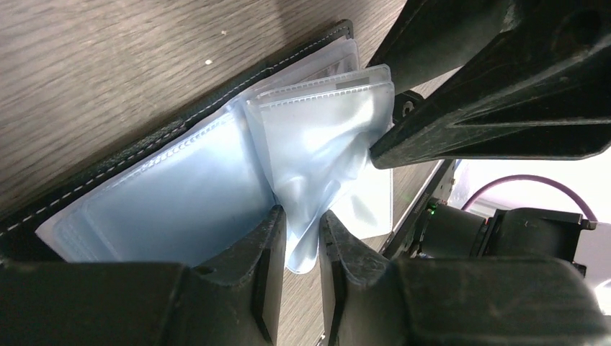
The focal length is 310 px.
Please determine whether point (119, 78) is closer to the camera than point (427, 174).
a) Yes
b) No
a
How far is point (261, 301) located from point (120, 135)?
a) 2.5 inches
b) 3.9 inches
a
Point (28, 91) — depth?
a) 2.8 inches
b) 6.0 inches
a
